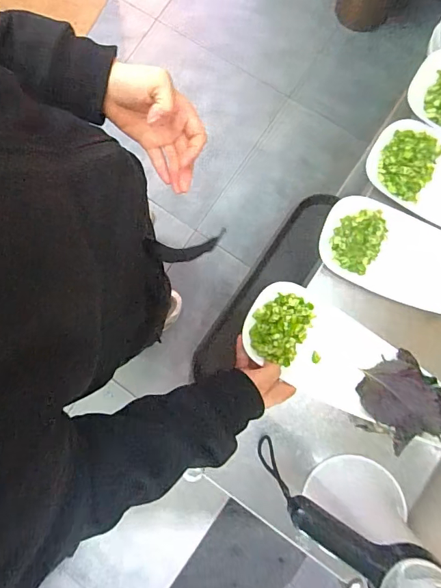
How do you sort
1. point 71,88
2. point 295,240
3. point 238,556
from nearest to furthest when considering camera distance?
point 71,88
point 295,240
point 238,556

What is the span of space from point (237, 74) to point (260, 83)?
0.311 ft

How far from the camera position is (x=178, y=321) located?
4.594 feet

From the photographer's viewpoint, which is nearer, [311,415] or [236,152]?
[311,415]

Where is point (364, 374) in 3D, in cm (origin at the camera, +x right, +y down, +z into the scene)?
(19.2, 10.2, 63.9)

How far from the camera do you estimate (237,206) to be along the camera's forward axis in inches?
56.31

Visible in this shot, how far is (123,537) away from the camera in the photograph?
134.9 cm

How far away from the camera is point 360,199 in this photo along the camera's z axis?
25.01 inches

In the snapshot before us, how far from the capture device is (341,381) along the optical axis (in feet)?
2.099

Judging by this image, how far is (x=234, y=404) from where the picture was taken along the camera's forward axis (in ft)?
1.754

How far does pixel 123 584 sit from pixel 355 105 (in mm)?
1756

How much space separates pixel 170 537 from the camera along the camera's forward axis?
4.430ft

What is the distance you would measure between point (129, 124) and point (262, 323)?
317 millimetres

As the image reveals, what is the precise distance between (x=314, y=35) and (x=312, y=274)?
4.020 feet

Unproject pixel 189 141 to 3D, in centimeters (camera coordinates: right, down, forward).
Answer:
(-3.7, -17.3, 43.2)

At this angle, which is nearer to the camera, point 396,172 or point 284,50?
point 396,172

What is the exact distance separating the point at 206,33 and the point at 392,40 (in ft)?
2.158

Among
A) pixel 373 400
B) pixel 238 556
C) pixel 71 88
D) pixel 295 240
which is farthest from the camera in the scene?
pixel 238 556

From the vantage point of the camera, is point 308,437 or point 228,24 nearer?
point 308,437

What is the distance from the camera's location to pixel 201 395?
0.527 meters

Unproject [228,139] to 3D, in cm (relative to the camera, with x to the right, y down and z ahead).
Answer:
(1.5, -58.2, 145.2)

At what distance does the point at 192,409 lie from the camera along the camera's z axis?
510 millimetres

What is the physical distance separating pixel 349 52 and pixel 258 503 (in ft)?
4.865
